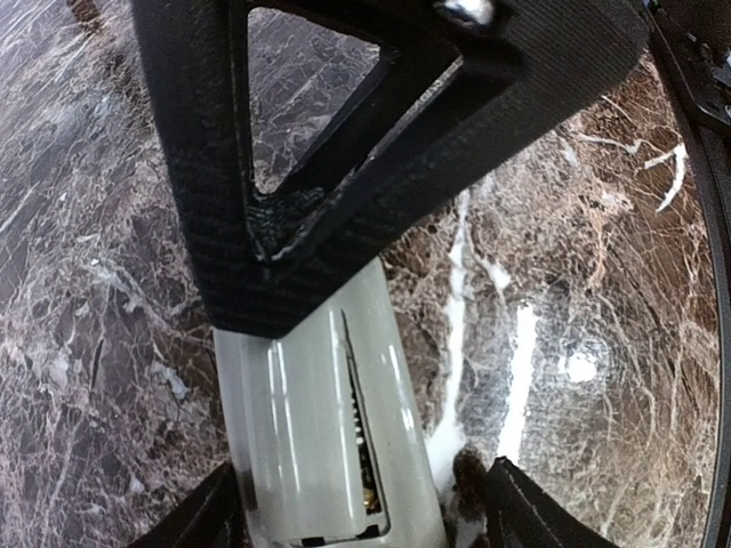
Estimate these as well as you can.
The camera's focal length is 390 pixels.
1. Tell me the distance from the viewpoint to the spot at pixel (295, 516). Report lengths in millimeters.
Around 72 millimeters.
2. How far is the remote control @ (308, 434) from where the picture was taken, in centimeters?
7.7 centimeters or so.
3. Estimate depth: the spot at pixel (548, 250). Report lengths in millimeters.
It's about 123 millimeters away.
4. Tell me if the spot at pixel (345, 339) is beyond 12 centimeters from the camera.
No.
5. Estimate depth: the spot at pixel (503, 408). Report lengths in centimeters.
Depth: 10.5 centimeters.
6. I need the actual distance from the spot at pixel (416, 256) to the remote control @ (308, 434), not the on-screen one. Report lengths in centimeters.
Around 6.7 centimeters, point to point.
